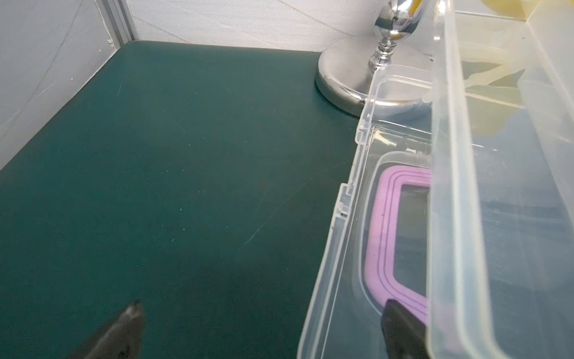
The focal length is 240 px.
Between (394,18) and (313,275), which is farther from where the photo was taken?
(394,18)

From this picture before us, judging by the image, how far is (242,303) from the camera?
0.502 feet

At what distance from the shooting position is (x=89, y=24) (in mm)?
328

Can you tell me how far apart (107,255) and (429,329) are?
196mm

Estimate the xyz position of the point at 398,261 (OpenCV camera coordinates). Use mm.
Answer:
(79, 55, 181)

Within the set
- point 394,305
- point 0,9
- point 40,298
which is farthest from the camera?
point 0,9

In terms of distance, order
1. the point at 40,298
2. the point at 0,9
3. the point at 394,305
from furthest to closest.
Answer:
the point at 0,9
the point at 40,298
the point at 394,305

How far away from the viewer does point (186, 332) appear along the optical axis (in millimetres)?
140

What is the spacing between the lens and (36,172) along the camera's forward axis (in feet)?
0.676

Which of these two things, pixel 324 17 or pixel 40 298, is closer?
pixel 40 298

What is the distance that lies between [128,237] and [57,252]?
1.94 inches

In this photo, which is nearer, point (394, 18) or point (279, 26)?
point (394, 18)

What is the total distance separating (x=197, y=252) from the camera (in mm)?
172

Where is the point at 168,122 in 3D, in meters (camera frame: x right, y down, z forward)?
(-0.133, -0.060, 0.259)

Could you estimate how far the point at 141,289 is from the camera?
15.2 cm

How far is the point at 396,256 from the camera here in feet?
0.601

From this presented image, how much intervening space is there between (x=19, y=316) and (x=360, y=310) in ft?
0.709

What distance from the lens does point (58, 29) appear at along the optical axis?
291 millimetres

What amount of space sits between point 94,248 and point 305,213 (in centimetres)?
16.3

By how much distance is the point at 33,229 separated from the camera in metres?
0.170

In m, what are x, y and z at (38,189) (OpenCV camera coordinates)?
(-0.222, 0.008, 0.194)

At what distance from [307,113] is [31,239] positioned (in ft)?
0.892

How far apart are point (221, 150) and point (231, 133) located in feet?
0.084
